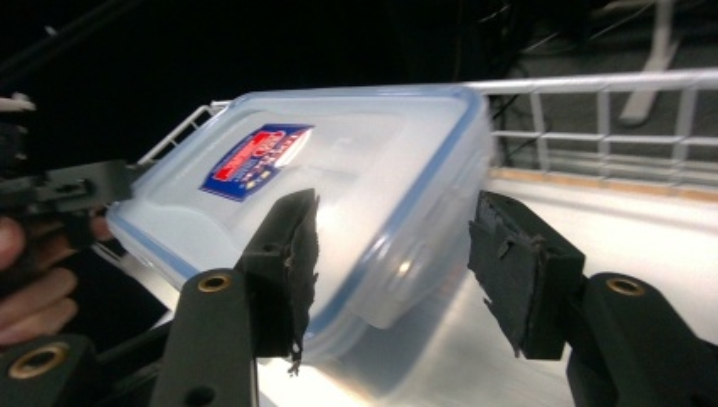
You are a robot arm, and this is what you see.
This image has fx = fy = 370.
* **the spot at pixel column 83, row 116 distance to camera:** 94.6 cm
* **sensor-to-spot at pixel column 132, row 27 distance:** 100.9 cm
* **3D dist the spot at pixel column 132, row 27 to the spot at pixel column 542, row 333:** 125.1 cm
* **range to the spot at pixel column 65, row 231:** 24.9 cm
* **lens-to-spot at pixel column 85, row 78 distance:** 94.2 cm
